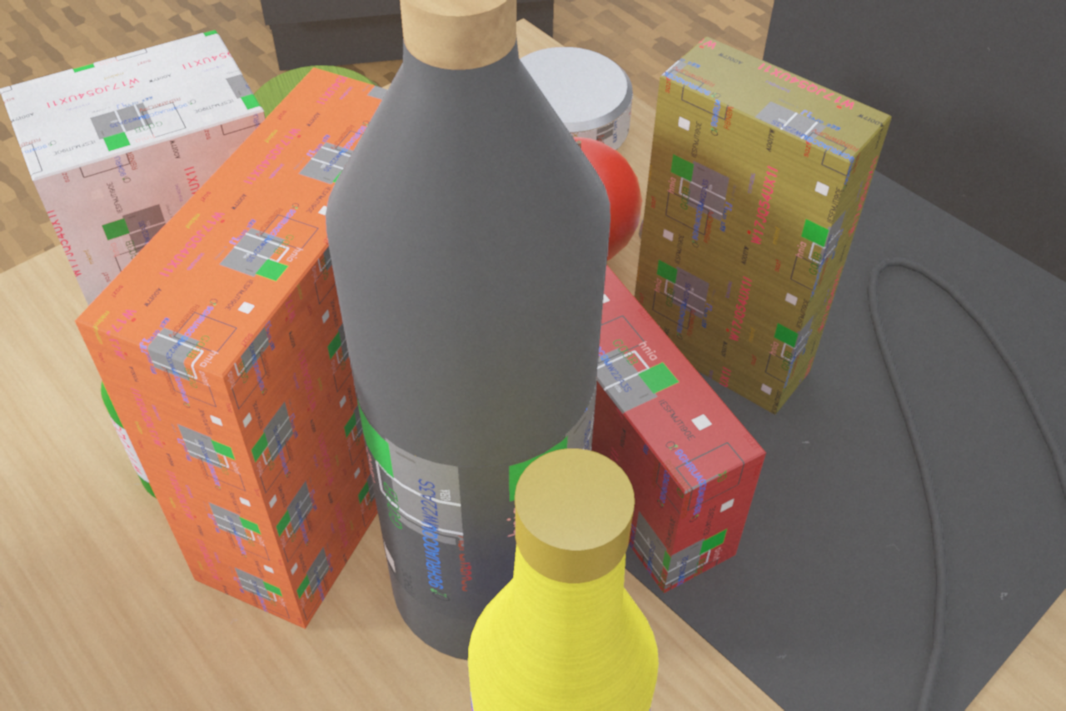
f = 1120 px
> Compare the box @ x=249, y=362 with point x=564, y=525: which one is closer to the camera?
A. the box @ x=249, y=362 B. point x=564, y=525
B
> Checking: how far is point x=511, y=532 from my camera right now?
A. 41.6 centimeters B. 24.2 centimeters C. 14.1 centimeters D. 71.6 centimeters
A
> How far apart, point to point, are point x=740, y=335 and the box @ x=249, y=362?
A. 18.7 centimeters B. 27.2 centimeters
B
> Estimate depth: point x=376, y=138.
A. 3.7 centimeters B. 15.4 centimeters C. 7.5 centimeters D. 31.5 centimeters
D
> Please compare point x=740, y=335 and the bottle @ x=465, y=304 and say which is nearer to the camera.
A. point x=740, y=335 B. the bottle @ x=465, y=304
B
